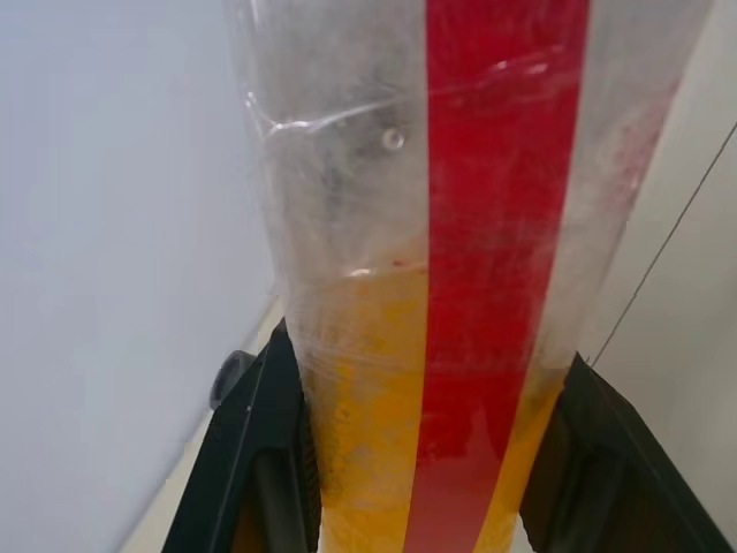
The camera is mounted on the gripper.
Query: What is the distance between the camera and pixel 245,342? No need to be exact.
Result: 50 cm.
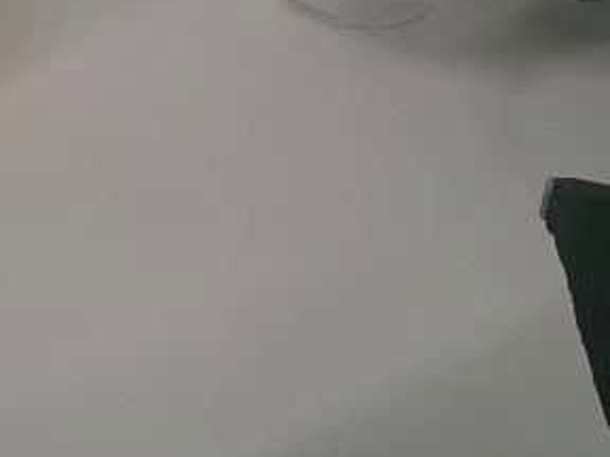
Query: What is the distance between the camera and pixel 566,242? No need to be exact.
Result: 11 cm.
